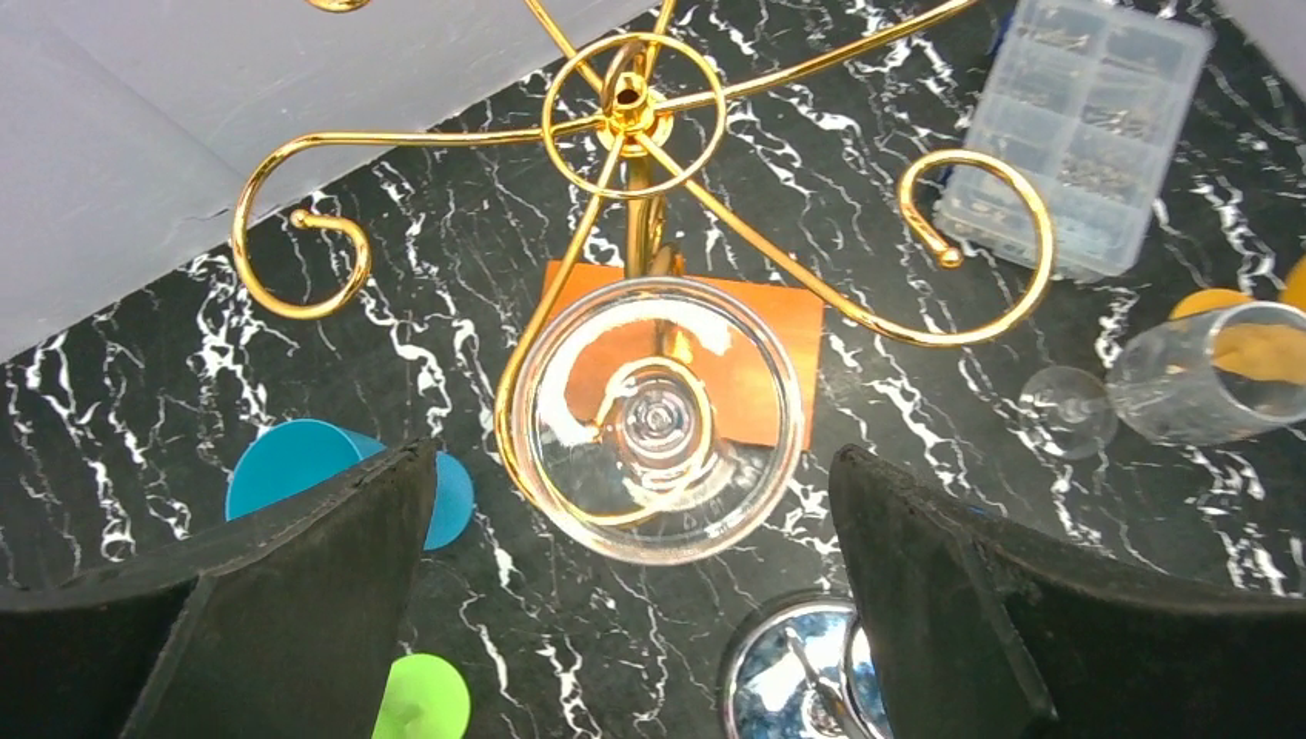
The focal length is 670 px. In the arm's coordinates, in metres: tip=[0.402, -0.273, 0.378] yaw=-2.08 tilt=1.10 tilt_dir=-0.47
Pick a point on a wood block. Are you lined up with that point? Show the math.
Wood block: at (732, 373)
Spot straight below the gripper: (634, 460)
Offset right in the image ≈ 0.024 m
Offset up in the image ≈ 0.021 m
Image right, in the arm's axes = (cos(yaw), sin(yaw)) = (cos(-2.08), sin(-2.08)) = (-0.487, -0.873)
Image up, in the arm's axes = (-sin(yaw), cos(yaw)) = (0.873, -0.487)
Move = offset right × image right + offset up × image up = 0.024 × (-0.487, -0.873) + 0.021 × (0.873, -0.487) = (0.007, -0.031) m
New position = tip + move = (0.402, -0.273) + (0.007, -0.031) = (0.409, -0.304) m
Length of the move = √(0.007² + (-0.031)²) = 0.032 m
Lined up (within 0.02 m)? 0.032 ≥ 0.02, so no
